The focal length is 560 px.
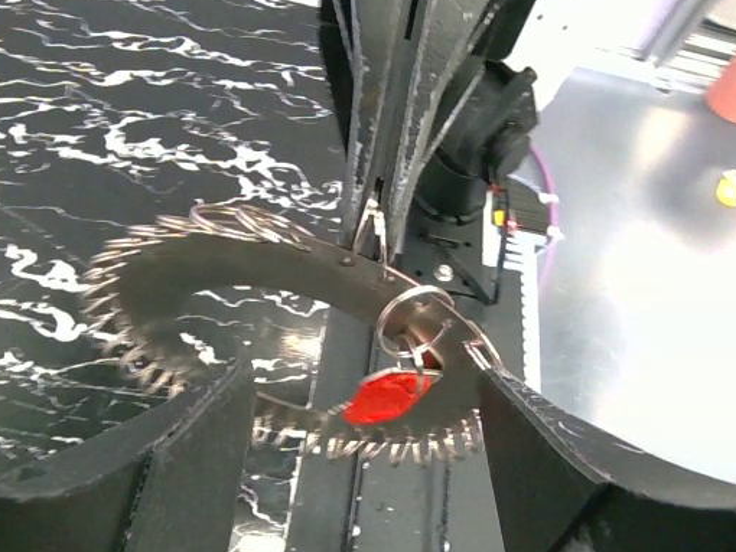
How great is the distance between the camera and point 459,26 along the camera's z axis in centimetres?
12.1

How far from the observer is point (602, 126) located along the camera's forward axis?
0.615 meters

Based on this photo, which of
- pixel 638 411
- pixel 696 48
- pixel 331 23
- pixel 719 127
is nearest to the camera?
pixel 331 23

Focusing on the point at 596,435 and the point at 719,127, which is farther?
the point at 719,127

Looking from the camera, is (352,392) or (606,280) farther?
(606,280)

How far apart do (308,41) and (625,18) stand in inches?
14.86

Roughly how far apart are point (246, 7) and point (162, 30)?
0.097m

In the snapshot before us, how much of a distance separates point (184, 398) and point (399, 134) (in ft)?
0.242

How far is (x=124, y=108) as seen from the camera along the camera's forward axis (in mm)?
516

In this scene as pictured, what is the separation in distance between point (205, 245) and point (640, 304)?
17.65 inches

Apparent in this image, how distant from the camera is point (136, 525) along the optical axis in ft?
0.266

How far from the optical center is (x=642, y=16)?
0.667 m

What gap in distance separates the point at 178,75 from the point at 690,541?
1.930 ft

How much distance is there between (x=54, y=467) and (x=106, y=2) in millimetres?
637

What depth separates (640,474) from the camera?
7.4 cm

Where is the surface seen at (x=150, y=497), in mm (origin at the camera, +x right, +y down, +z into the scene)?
(-34, 35, 86)

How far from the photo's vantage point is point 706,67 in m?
0.713

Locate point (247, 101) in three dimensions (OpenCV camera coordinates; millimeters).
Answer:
(-115, -166, 548)

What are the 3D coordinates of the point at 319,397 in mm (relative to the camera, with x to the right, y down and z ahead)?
(-35, 88, 404)

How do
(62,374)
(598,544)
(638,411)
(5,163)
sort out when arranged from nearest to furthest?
(598,544)
(62,374)
(638,411)
(5,163)

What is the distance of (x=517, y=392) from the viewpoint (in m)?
0.116

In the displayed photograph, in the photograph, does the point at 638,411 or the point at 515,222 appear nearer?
the point at 638,411

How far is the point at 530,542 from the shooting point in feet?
0.314
